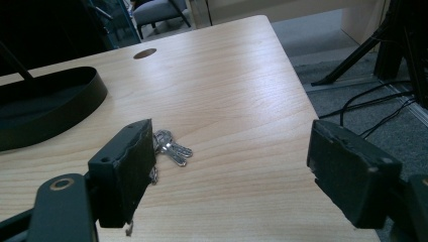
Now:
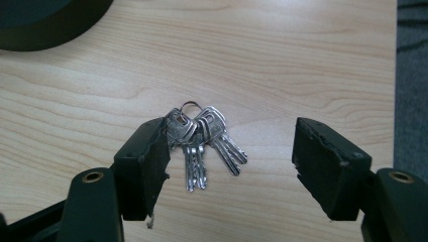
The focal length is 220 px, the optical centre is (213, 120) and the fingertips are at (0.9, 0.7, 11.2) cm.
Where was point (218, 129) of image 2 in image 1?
[165, 141]
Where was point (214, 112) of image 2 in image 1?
[164, 132]
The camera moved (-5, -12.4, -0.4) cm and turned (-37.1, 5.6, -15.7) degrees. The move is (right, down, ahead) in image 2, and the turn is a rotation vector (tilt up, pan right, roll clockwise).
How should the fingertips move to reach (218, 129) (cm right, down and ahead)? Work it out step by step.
In image 1: (165, 141)
Lens distortion: small
Corrected for the turn = (165, 141) rotated by (37.1, -5.6, 15.7) degrees = (148, -38)
Parallax in y = -38 - 129 = -167 px
Pixels from centre = -38 - 120 = -158 px
Depth = (focal length * move down - pixels from centre * move ahead) / parallax = (220 * (-12.4) - (-158) * (-0.4)) / (-167) = (-2728 - 63.2) / (-167) = -2791.2 / (-167) = 16.7 cm
Right of the camera = (x - centre x) * depth / focal length = (218 - 213) * 16.7 / 220 = 0.4 cm
Down from the camera = (y - centre y) * depth / focal length = (129 - 120) * 16.7 / 220 = 0.7 cm
Offset = (right, down, depth) - fingertips = (0.4, 0.7, 16.7) - (0.9, 0.7, 11.2) = (-0.5, 0.0, 5.5) cm
If I closed now, would that point be between the fingertips? no
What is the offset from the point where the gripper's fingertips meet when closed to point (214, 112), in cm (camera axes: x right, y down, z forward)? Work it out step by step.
In image 1: (164, 132)
Lens distortion: small
Corrected for the turn = (164, 132) rotated by (37.1, -5.6, 15.7) degrees = (148, -52)
Parallax in y = -52 - 112 = -164 px
Pixels from centre = -52 - 120 = -172 px
Depth = (focal length * move down - pixels from centre * move ahead) / parallax = (220 * (-12.4) - (-172) * (-0.4)) / (-164) = (-2728 - 68.8) / (-164) = -2796.8 / (-164) = 17.1 cm
Right of the camera = (x - centre x) * depth / focal length = (214 - 213) * 17.1 / 220 = 0.1 cm
Down from the camera = (y - centre y) * depth / focal length = (112 - 120) * 17.1 / 220 = -0.6 cm
Offset = (right, down, depth) - fingertips = (0.1, -0.6, 17.1) - (0.9, 0.7, 11.2) = (-0.8, -1.3, 5.9) cm
If I closed now, would that point be between the fingertips? no
